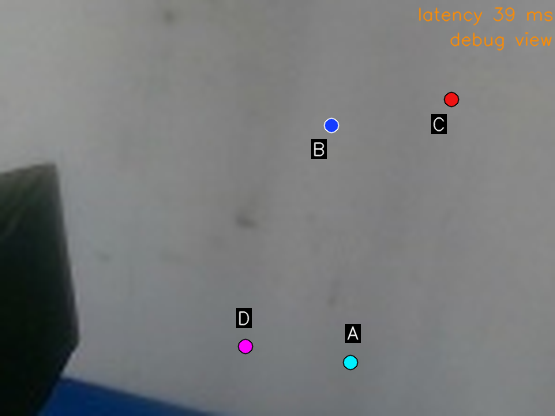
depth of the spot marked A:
30 centimeters.
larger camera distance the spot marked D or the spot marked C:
The spot marked D.
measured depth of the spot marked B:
28 centimeters.
